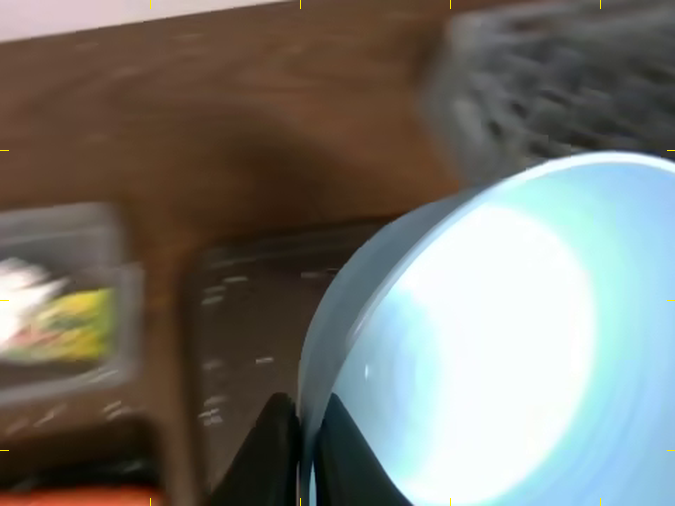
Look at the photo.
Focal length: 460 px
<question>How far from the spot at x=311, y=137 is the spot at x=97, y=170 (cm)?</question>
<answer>22.3 centimetres.</answer>
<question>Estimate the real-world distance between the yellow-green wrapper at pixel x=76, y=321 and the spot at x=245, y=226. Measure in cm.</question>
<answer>17.2 centimetres.</answer>
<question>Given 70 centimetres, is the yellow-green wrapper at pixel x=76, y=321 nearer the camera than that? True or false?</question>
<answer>True.</answer>
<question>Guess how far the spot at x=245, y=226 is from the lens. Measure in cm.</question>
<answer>44.6 centimetres.</answer>
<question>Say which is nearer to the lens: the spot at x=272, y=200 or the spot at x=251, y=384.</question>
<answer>The spot at x=251, y=384.</answer>
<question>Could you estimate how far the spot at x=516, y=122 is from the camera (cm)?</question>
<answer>52.2 centimetres.</answer>
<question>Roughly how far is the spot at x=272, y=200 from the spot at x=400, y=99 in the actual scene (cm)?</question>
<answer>19.9 centimetres.</answer>
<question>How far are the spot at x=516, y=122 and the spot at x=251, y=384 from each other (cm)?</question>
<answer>39.8 centimetres.</answer>
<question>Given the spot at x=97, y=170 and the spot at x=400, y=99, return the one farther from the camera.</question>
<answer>The spot at x=400, y=99.</answer>
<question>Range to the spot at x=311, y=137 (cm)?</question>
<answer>49.6 centimetres.</answer>
